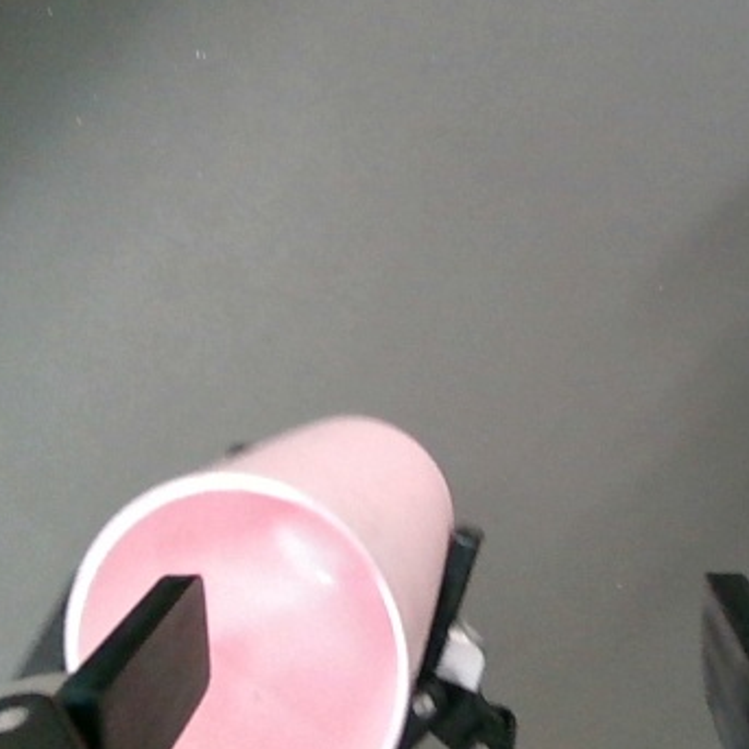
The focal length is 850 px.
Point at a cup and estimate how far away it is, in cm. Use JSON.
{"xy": [260, 643], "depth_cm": 23.0}
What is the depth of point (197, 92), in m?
0.576
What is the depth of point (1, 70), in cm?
58.4
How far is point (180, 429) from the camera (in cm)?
64.3
